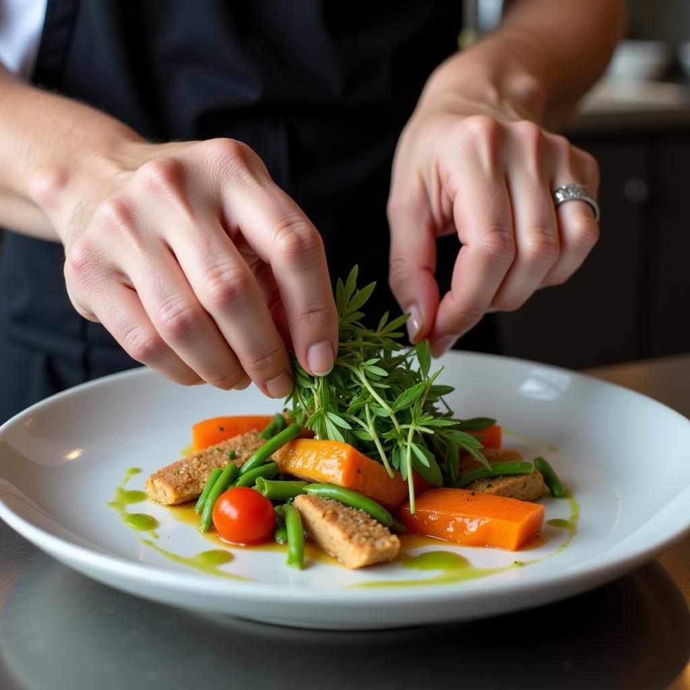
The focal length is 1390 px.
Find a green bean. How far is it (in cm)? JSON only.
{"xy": [350, 500], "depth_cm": 57.4}
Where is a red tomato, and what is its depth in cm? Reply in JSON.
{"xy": [244, 516], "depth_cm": 55.4}
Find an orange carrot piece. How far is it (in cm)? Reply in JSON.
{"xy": [344, 469], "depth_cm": 57.6}
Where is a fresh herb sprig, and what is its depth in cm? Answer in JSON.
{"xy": [385, 398], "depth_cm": 61.3}
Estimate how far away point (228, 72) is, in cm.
79.1
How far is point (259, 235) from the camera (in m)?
0.547
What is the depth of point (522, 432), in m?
0.688
